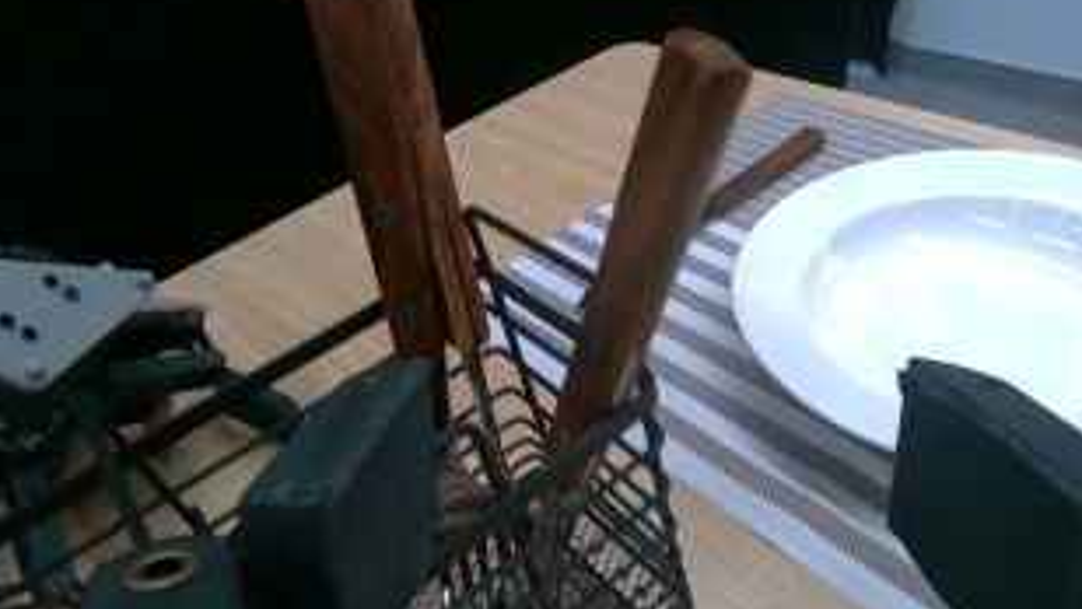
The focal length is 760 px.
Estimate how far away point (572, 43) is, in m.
1.434
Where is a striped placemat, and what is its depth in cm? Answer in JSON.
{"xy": [786, 474], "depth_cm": 29.8}
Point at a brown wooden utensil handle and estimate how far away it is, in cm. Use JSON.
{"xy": [698, 85], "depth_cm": 11.6}
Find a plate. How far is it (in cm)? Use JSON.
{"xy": [1027, 267], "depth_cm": 35.4}
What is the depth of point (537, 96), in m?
0.606
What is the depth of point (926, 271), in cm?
36.3
